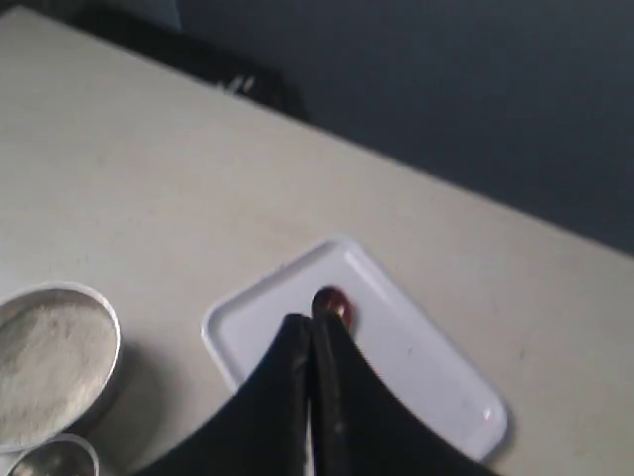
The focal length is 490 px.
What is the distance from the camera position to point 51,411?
40.3 centimetres

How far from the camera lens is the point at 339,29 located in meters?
0.86

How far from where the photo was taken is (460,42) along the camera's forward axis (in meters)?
0.74

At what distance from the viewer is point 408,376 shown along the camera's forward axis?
0.46 meters

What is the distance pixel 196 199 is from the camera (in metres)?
0.60

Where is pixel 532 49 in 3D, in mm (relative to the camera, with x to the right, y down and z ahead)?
(301, -235, 686)

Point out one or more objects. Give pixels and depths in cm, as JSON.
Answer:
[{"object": "tray", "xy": [416, 358], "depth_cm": 47.5}]

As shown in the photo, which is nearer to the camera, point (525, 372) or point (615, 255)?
point (525, 372)

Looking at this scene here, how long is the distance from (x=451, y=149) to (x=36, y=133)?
659 mm

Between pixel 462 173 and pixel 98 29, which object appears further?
pixel 98 29

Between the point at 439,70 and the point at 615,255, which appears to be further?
the point at 439,70

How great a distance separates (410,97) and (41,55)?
61.5 cm

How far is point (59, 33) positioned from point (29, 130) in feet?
0.82

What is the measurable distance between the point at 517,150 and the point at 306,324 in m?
0.78

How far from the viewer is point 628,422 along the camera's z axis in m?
0.44

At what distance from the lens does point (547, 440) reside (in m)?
0.43

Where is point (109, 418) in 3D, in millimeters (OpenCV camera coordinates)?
(-184, 179, 440)

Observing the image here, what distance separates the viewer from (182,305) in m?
0.51
